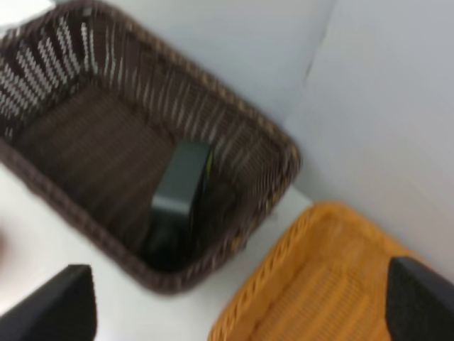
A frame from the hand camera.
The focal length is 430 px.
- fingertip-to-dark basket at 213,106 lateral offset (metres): left by 0.008
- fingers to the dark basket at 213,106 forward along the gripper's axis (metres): 0.344
